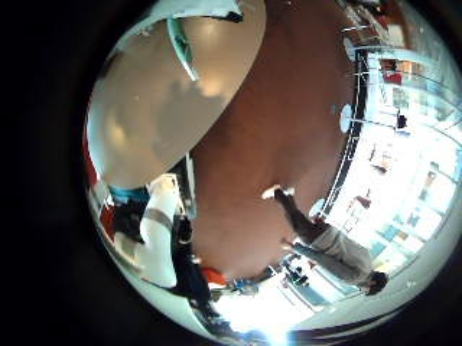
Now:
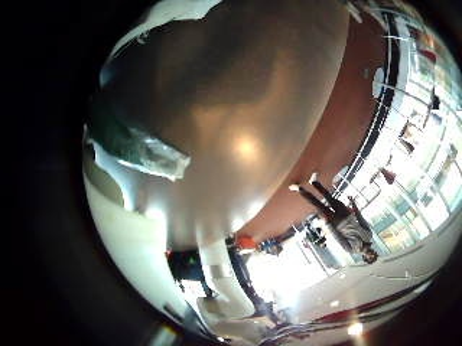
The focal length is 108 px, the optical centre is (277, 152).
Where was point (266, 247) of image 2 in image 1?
[239, 287]
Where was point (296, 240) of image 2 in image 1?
[274, 281]
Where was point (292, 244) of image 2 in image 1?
[269, 286]
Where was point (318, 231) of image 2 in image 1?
[298, 271]
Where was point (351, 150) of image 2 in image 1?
[326, 183]
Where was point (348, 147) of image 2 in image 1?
[322, 180]
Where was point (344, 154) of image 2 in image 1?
[319, 187]
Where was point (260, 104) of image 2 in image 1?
[221, 72]
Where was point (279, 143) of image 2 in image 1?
[224, 83]
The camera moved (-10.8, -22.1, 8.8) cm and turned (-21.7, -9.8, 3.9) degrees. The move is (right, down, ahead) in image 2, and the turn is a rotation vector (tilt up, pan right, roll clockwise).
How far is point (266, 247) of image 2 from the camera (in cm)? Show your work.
Same point in image 1: (239, 287)
Lens distortion: too large to triangulate
Depth by eye ~ 386.0 cm
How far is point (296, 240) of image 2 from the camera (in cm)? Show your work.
Same point in image 1: (274, 281)
Lens distortion: too large to triangulate
Depth by eye ~ 413.6 cm
